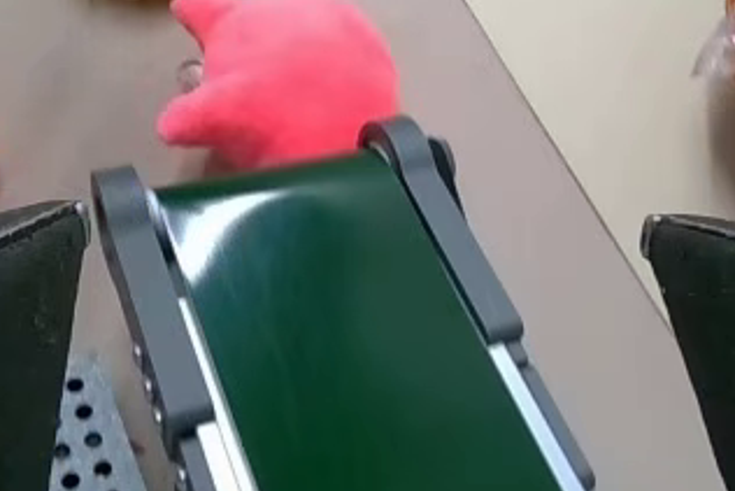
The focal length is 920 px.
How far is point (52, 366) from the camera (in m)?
0.09
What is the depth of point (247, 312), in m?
0.27
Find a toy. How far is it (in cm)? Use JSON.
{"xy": [298, 68], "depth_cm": 36.1}
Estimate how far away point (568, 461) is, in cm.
25.1
